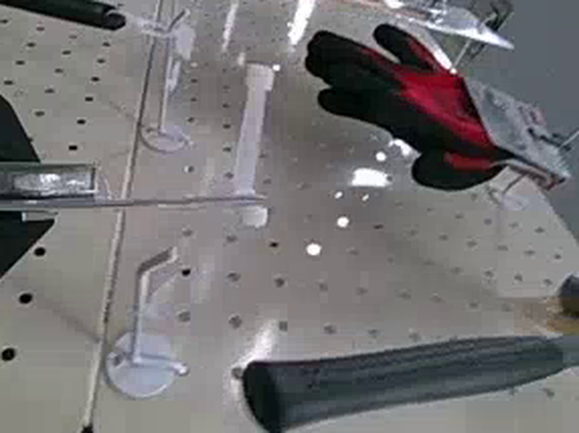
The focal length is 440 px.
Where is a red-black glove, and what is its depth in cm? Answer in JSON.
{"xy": [409, 100], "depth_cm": 28.5}
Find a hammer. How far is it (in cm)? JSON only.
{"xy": [450, 363], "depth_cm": 15.2}
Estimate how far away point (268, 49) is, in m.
0.485
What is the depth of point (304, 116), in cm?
41.1
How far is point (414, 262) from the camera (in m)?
0.318
